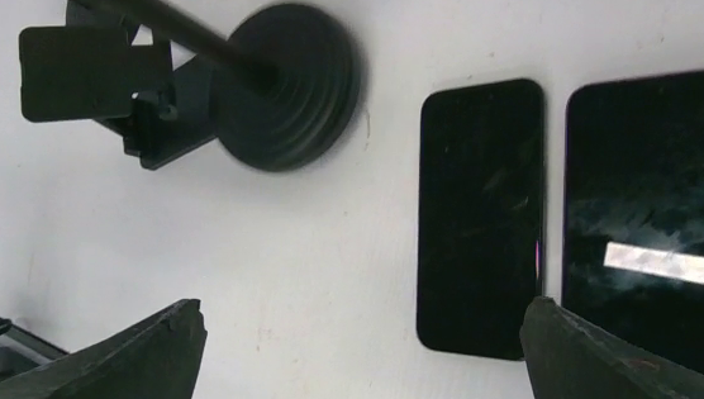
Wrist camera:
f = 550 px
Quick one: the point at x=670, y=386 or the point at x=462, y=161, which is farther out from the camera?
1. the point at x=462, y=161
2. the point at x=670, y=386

1. the point at x=462, y=161

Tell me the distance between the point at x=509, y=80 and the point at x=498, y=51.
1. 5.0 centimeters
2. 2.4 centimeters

2. 2.4 centimeters

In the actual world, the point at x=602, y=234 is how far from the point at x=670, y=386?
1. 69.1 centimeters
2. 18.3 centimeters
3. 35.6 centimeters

2. 18.3 centimeters

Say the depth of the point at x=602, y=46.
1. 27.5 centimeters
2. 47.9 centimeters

1. 27.5 centimeters

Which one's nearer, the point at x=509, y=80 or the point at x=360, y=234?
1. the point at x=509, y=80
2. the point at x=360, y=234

1. the point at x=509, y=80

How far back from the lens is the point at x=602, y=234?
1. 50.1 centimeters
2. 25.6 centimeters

2. 25.6 centimeters

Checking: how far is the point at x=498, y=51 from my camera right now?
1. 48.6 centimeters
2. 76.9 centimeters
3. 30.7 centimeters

3. 30.7 centimeters

